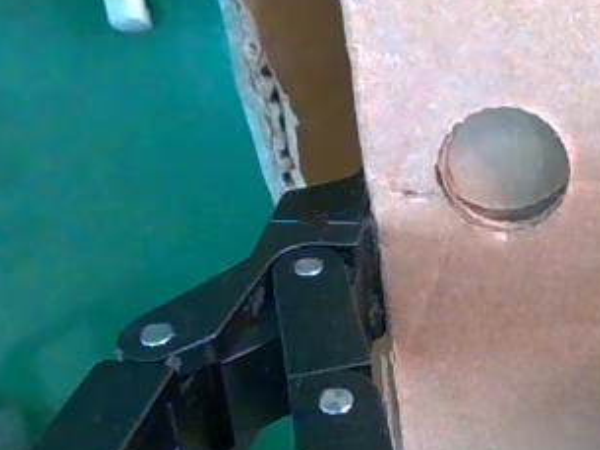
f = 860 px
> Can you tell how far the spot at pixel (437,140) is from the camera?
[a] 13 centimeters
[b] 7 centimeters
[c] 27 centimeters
a
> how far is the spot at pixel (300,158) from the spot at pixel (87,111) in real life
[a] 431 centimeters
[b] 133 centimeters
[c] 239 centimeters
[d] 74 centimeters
b
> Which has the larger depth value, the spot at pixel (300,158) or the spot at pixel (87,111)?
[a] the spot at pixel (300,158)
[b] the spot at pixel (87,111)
b
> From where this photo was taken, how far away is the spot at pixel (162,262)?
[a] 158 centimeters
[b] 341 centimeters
a
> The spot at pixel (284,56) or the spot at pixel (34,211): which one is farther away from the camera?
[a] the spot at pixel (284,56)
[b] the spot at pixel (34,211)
b
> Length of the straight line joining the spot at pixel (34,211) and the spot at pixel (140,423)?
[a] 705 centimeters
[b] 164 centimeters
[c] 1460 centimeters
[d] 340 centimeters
b
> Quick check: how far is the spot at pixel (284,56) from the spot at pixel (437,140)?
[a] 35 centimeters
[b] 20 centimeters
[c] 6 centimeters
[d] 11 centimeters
d
